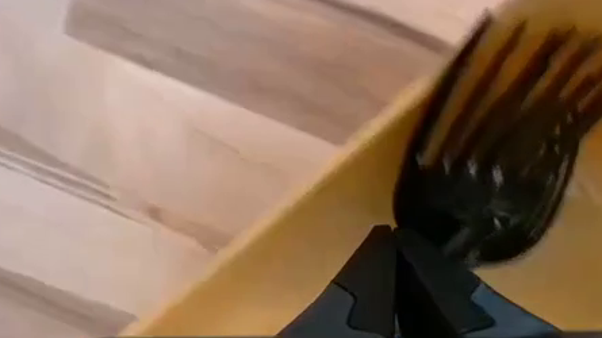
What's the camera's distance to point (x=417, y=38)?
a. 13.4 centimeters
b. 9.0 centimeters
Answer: a.
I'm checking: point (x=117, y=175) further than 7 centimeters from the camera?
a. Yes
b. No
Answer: a.
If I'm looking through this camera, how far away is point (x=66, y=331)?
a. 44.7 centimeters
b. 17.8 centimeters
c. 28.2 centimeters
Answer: b.
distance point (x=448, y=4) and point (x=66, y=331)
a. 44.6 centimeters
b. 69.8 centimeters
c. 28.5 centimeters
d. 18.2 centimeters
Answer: d.
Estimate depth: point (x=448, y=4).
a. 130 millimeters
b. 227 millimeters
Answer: a.
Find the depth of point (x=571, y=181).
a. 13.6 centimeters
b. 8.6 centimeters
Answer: a.
